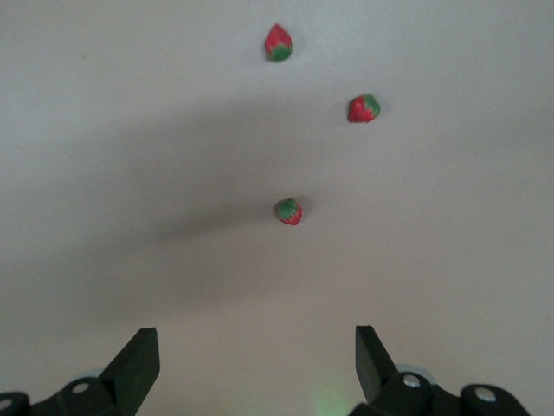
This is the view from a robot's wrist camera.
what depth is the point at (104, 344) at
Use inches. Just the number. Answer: 21
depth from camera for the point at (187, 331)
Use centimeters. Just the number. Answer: 53
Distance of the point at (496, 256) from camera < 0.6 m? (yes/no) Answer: Yes.
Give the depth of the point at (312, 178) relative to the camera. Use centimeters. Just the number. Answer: 43
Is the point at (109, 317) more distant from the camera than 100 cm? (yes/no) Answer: No.
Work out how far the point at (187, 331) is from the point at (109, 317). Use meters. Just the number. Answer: 0.12
